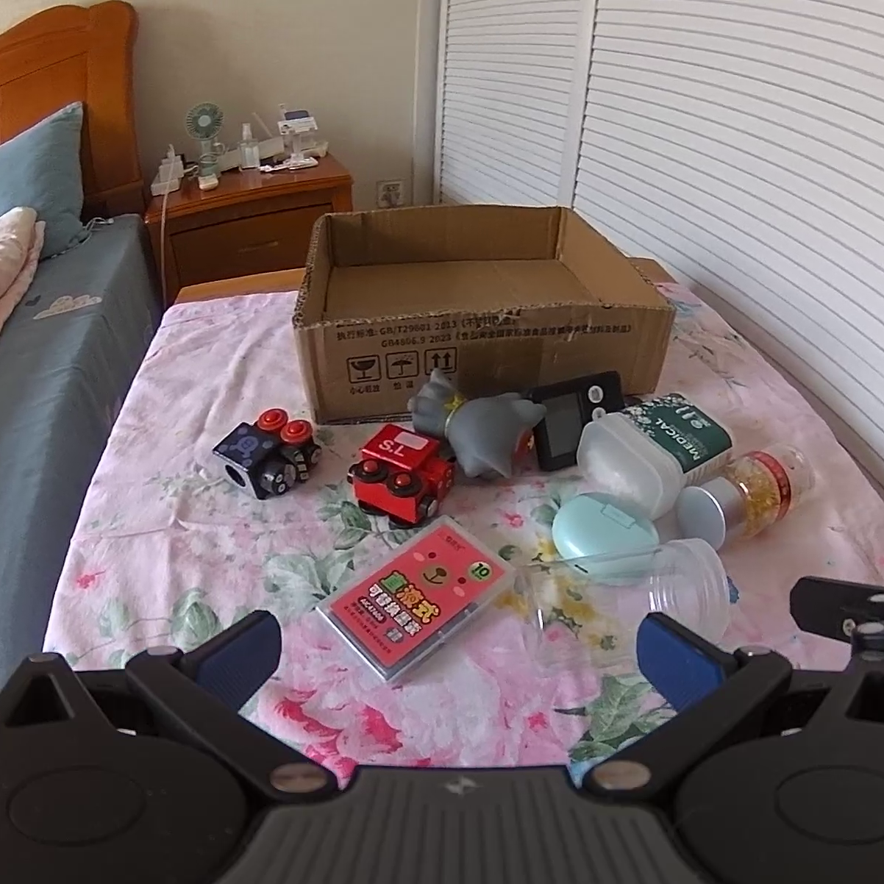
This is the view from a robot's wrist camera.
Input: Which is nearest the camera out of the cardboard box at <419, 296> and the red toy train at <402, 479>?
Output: The red toy train.
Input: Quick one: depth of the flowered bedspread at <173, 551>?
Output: 28.1 centimeters.
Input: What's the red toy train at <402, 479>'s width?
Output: 5.4 centimeters.
